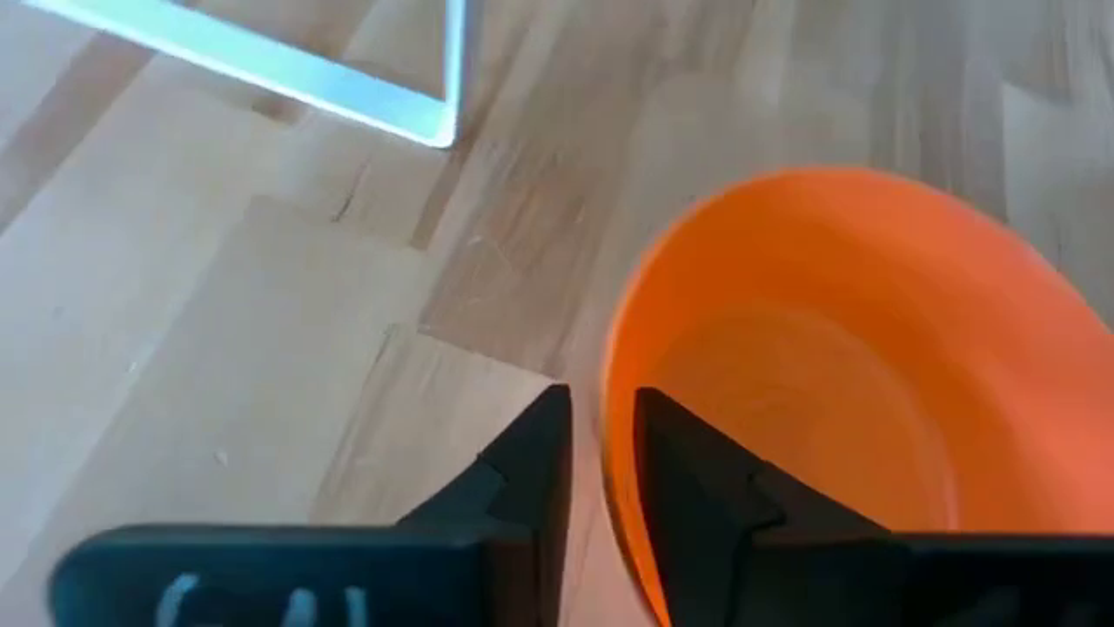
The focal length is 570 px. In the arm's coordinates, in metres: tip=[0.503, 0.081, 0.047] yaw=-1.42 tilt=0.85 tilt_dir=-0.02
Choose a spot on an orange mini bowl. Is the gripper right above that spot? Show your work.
Orange mini bowl: pixel (857, 324)
Where the gripper would land: (590, 444)
Gap right in the image ~ 0.063 m
Gap up in the image ~ 0.028 m
Image right, in the arm's axes = (cos(yaw), sin(yaw)) = (cos(-1.42), sin(-1.42)) = (0.150, -0.989)
Image up, in the arm's axes = (-sin(yaw), cos(yaw)) = (0.989, 0.150)
Move = gap right * image right + gap up * image up = 0.063 * (0.150, -0.989) + 0.028 * (0.989, 0.150) = (0.037, -0.058) m
Goal = tip + move = (0.503, 0.081) + (0.037, -0.058) = (0.540, 0.023) m
Distance to move = sqrt(0.037**2 + (-0.058)**2) = 0.069 m
Lined up (within 0.02 m)? 0.069 >= 0.02, so no
